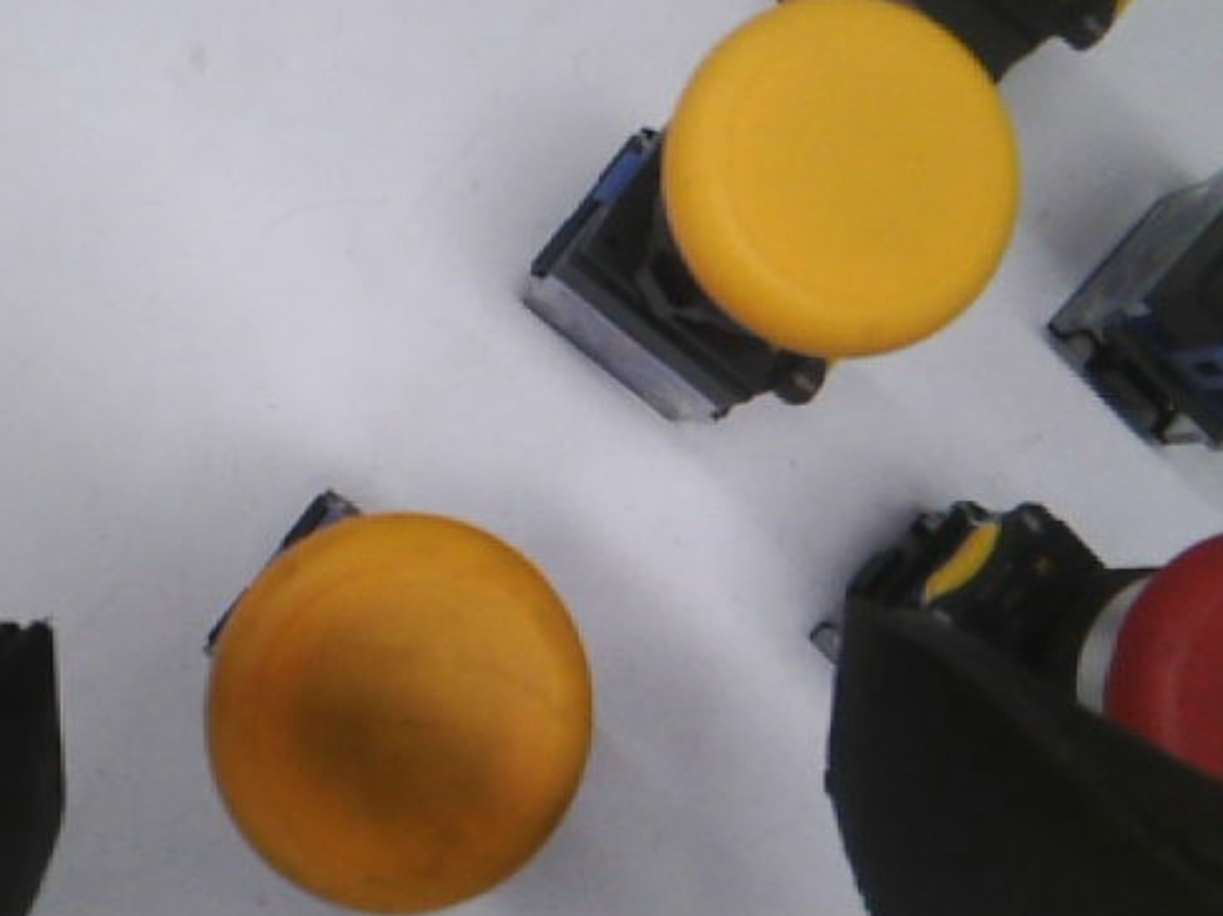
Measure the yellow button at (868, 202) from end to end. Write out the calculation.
True size: about 3.8 cm
Edges: (716, 50), (969, 303)
Size in pixels = sqrt((969 - 716)^2 + (303 - 50)^2) = 358 px
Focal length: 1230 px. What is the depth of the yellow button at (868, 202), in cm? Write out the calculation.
Depth = focal length * true size / size in pixels = 1230 * 3.8 / 358 = 13.1 cm
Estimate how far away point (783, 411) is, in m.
0.20
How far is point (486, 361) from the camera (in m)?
0.20
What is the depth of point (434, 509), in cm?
19.7
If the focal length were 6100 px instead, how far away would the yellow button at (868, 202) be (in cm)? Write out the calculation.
Depth = focal length * true size / size in pixels = 6100 * 3.8 / 358 = 64.7 cm
